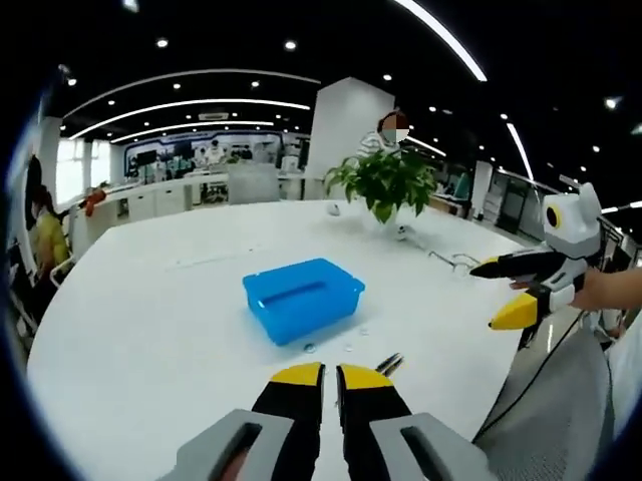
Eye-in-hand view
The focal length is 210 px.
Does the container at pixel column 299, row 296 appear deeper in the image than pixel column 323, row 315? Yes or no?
yes

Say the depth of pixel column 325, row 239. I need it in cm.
64.7cm

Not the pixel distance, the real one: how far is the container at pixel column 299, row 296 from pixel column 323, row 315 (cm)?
8.9cm

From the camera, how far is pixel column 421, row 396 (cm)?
21.0cm

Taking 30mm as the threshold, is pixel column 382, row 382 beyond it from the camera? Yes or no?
yes

